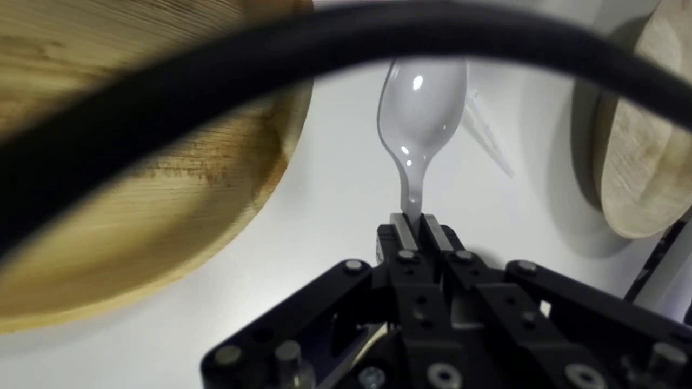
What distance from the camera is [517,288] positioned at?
0.333 ft

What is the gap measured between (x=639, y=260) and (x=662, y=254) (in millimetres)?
48

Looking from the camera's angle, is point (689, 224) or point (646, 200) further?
point (689, 224)

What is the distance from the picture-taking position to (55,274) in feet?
0.573

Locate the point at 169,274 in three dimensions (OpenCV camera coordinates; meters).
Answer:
(-0.084, 0.040, 0.183)

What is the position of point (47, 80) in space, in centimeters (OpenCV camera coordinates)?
(-12.8, -5.0, 16.2)

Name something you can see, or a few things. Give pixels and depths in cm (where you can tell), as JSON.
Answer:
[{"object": "brown plate", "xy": [178, 216], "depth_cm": 19.6}, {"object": "white table", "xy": [334, 189], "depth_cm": 24.5}, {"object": "pale spoon", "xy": [422, 105], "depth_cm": 16.4}, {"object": "black cable", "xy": [346, 44]}]

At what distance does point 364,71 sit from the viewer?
0.775 feet

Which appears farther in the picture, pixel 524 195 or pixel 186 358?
pixel 524 195

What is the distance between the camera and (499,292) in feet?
0.326

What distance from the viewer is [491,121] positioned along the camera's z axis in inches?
11.70

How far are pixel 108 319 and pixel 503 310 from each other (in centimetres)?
19.9

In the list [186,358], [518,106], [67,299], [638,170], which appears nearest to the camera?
[67,299]

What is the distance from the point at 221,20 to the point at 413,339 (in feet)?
0.582

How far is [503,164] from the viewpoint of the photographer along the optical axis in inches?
12.36

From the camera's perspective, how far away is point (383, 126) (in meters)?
0.163

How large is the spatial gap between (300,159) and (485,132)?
0.521 ft

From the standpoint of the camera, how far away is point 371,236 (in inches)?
10.48
